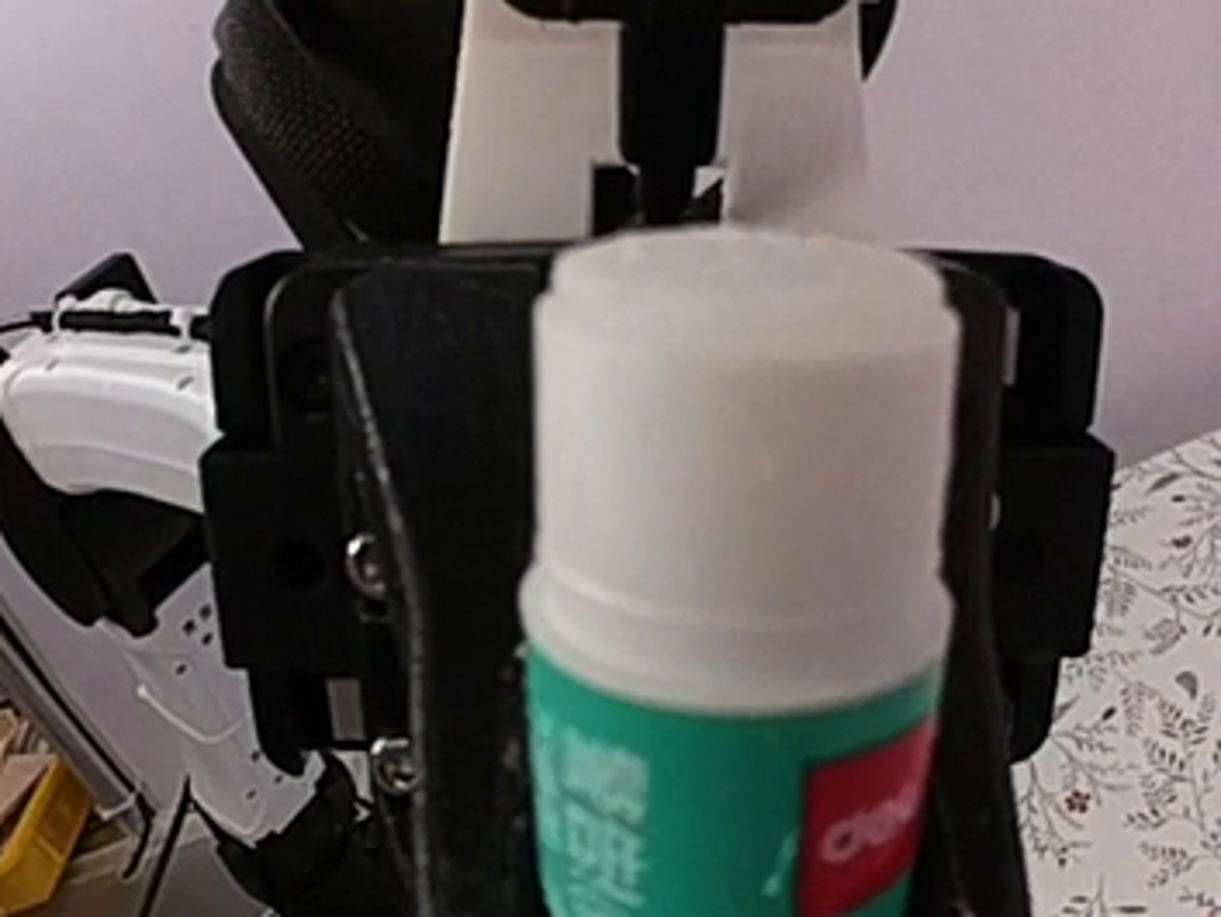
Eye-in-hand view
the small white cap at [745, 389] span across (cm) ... 1.7
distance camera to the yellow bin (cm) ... 83.4
